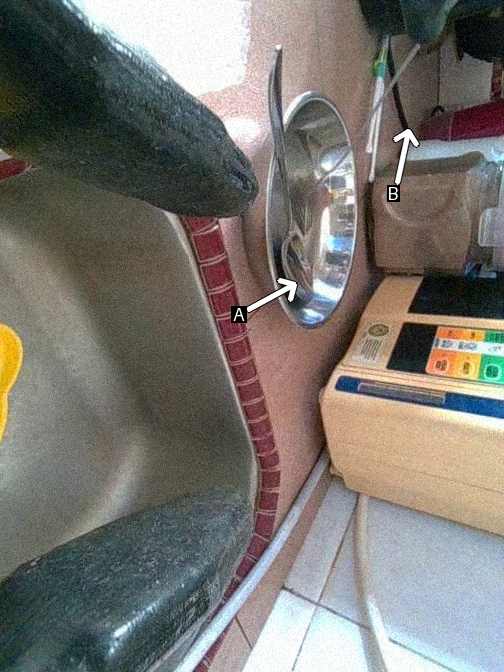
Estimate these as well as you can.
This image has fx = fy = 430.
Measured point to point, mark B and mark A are 0.403 meters apart.
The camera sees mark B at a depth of 0.584 meters.
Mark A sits 0.324 meters from the camera.
